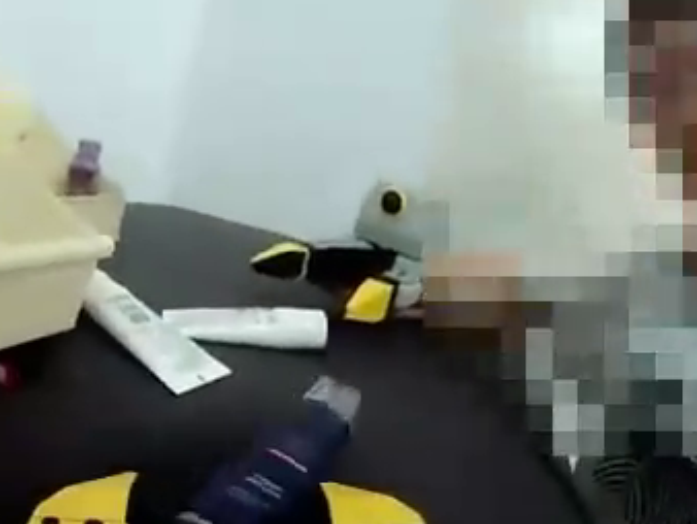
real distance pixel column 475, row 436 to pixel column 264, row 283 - 11 inches.
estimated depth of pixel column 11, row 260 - 5 inches.
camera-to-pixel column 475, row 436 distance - 10 inches.
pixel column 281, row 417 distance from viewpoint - 8 inches.
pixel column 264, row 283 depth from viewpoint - 17 inches.
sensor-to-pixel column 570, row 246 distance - 28 inches.
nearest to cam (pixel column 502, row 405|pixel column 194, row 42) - Pixel column 502, row 405.
